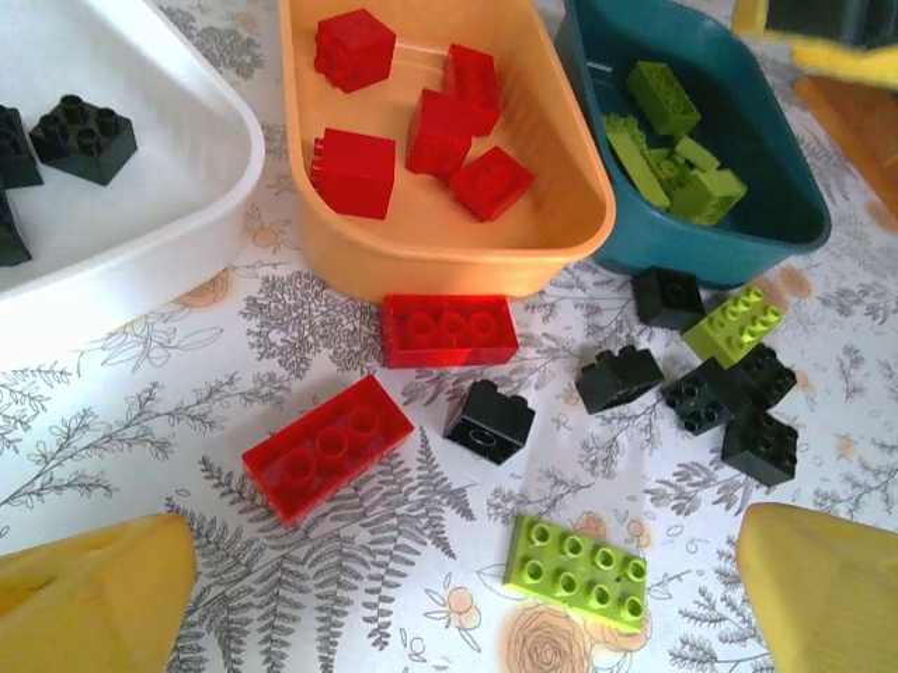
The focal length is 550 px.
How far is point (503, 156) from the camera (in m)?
0.333
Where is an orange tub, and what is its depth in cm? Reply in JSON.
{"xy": [540, 125], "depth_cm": 33.9}
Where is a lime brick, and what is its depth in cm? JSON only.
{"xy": [653, 84], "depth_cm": 43.5}
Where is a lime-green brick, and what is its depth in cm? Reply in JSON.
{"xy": [559, 567], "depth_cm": 23.8}
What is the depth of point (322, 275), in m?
0.275
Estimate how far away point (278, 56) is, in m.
0.357
